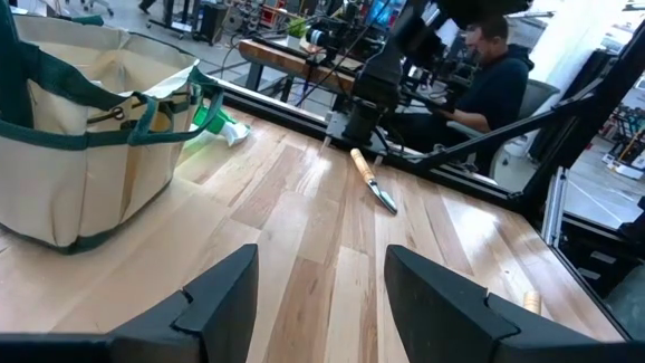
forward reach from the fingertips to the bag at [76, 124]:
13.8 centimeters
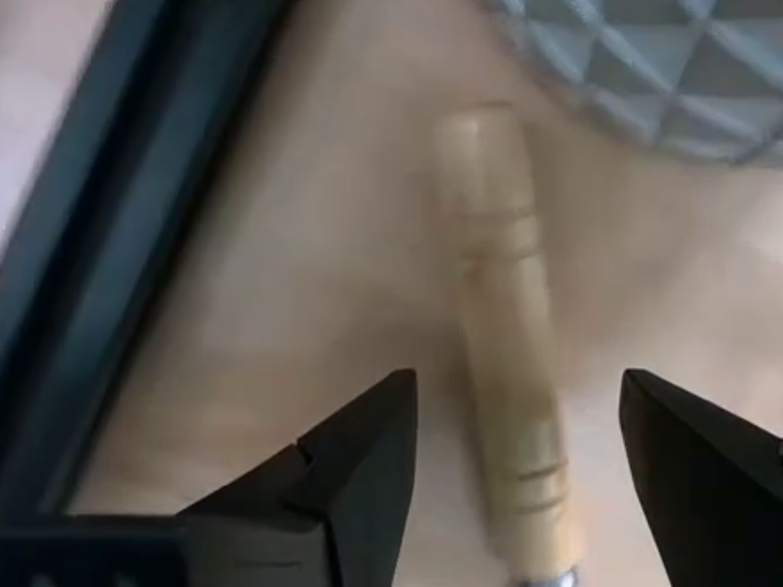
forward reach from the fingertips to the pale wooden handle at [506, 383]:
1.7 centimeters
